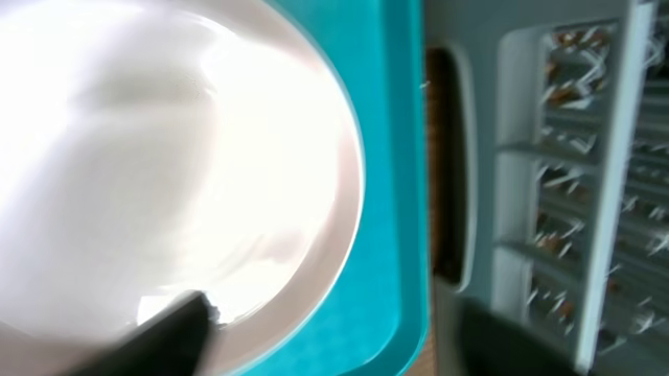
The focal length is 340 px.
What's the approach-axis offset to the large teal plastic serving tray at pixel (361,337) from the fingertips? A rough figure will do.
about 4 inches
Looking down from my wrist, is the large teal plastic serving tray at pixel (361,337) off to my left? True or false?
false
